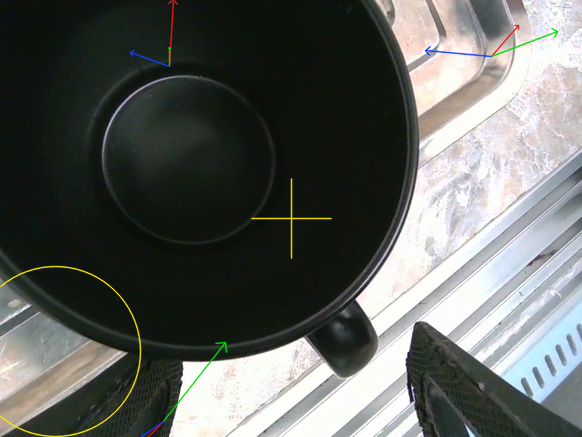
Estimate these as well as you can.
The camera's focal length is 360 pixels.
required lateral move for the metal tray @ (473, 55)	right
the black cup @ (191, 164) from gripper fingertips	8 centimeters
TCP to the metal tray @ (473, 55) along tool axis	14 centimeters
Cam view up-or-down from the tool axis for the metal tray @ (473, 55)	up
